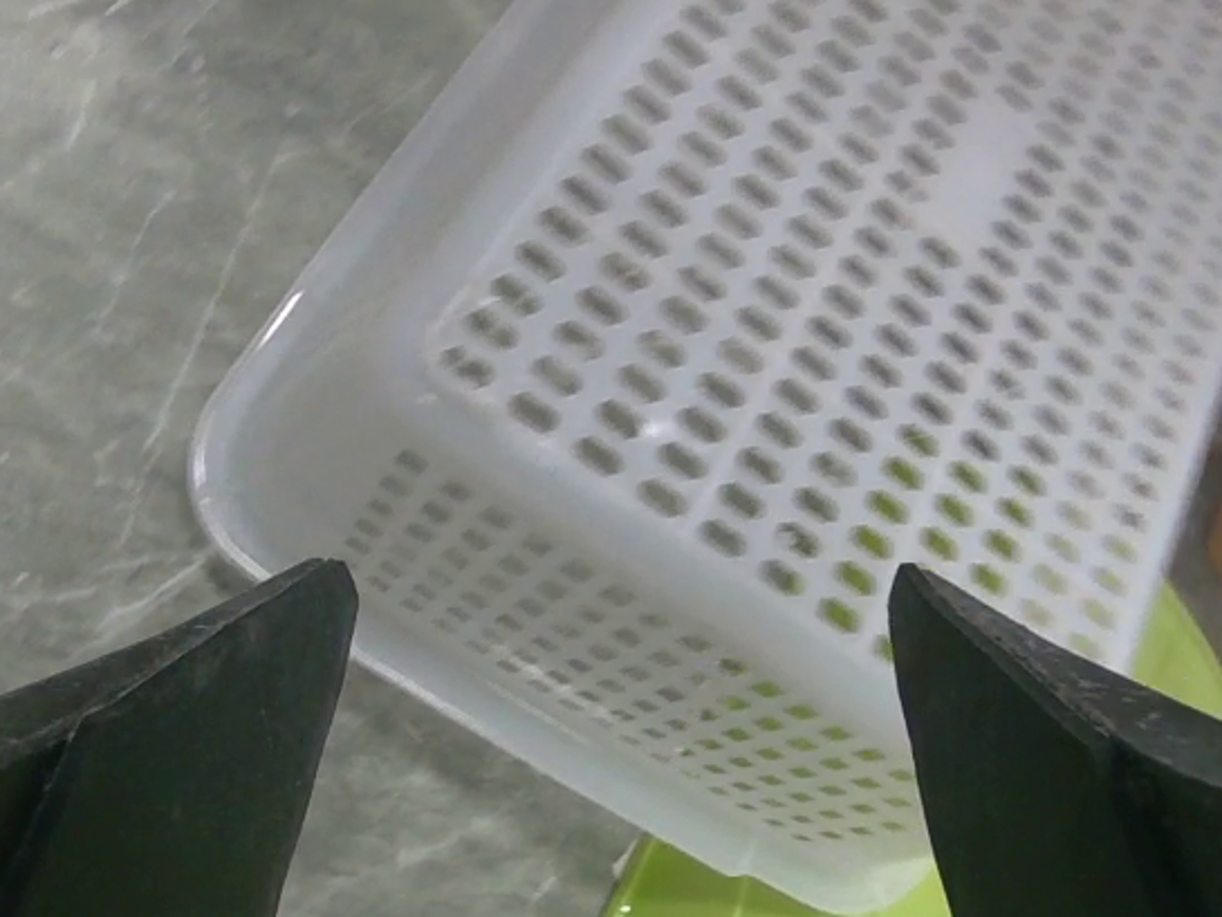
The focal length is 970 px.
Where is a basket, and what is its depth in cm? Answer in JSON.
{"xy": [835, 330], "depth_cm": 22.7}
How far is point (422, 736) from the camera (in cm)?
30.7
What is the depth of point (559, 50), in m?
0.231
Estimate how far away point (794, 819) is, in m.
0.273
